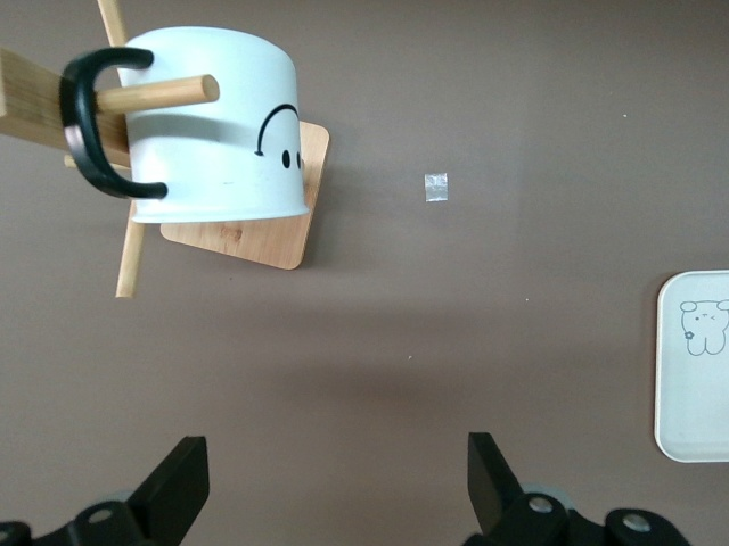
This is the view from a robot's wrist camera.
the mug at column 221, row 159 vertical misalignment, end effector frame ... up by 11 cm
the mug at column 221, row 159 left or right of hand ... left
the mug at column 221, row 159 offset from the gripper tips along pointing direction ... 5 cm
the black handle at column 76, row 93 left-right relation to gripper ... left
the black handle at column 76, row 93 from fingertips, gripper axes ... left by 10 cm; up by 13 cm; forward by 2 cm
